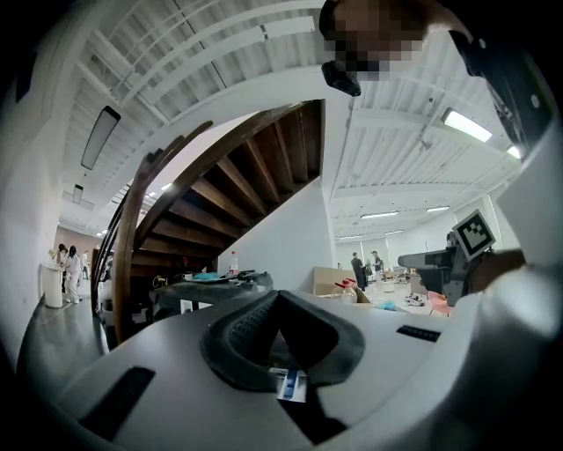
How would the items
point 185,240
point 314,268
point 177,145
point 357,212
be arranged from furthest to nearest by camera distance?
point 357,212
point 314,268
point 185,240
point 177,145

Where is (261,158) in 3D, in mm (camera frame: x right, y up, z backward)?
(-164, 651, -1215)

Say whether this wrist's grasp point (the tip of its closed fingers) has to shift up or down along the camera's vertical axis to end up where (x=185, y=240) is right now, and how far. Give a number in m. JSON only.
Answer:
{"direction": "down", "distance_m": 0.107}

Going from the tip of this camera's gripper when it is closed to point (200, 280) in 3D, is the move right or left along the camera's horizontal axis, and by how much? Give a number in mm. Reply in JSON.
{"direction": "left", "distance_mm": 532}

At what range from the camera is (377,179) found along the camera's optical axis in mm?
2195

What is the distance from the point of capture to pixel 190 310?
53.4cm

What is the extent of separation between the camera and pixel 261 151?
3.838 feet

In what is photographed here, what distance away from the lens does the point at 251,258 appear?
1918 mm

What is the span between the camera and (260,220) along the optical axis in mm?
1986

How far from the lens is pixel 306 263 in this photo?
1779 mm

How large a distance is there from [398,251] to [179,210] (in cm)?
675.6

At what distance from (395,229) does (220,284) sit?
6.07 m

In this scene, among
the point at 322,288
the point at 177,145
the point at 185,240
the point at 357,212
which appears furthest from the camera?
the point at 357,212

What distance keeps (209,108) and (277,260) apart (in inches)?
73.52

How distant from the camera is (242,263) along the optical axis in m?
1.93

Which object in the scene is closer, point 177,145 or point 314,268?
point 177,145

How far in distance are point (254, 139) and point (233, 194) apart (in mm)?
584

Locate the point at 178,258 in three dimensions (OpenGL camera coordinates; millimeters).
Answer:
(-1349, -447, -1511)

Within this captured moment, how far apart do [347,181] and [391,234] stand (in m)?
4.21

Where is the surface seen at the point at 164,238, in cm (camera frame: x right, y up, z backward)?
(-124.4, -14.2, -119.2)

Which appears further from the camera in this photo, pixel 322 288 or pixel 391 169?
pixel 391 169

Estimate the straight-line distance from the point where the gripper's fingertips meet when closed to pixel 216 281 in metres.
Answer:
0.81

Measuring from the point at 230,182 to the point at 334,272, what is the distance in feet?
5.40

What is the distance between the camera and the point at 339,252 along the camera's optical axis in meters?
5.05

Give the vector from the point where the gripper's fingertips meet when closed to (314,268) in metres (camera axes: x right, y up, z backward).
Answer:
(0.483, -0.533, -1.620)

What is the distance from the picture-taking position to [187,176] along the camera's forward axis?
864mm

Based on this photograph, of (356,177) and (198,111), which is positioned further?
(356,177)
